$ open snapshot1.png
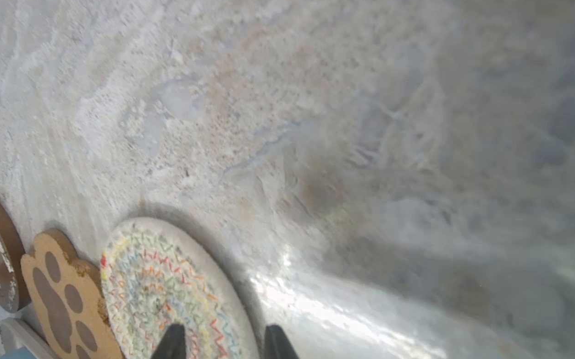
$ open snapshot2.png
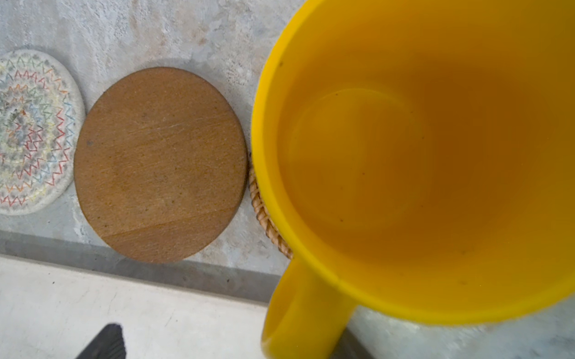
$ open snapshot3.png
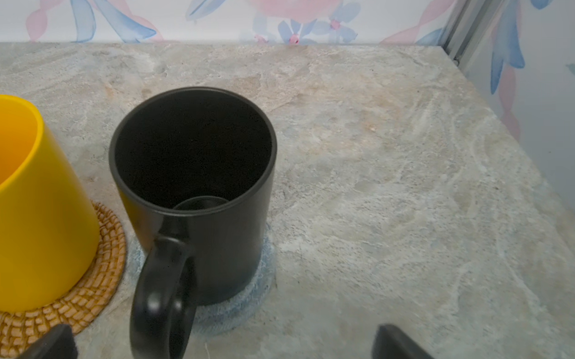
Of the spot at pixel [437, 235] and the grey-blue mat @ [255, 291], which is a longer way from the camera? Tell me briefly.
The spot at pixel [437, 235].
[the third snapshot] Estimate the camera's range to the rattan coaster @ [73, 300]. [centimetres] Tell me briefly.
Estimated at 17.6cm.
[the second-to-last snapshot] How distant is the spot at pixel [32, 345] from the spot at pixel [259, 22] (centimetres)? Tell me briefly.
Close to 24.2cm.
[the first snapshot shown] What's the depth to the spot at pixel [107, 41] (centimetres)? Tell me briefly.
12.1cm, roughly.
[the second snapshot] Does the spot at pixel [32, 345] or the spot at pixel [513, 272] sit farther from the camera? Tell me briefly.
The spot at pixel [32, 345], I'd say.
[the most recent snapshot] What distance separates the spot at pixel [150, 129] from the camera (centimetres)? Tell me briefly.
Roughly 16.2cm from the viewpoint.
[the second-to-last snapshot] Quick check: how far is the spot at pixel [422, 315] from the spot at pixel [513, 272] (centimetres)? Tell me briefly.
They're about 2.4cm apart.
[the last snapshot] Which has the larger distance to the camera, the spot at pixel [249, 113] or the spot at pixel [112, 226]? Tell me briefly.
It would be the spot at pixel [112, 226].
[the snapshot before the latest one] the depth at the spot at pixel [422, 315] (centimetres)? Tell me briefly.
I'd estimate 7.7cm.
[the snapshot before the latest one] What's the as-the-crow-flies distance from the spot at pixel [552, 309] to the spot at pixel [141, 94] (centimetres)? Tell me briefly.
It comes to 23.4cm.
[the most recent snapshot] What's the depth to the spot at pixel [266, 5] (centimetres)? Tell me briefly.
Somewhere near 41.2cm.
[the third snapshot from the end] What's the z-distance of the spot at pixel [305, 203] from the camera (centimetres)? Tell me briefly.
That's 10.6cm.
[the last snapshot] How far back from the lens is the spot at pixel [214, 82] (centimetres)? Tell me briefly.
Roughly 34.4cm.
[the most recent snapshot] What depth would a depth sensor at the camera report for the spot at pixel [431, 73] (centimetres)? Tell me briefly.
I'd estimate 39.9cm.
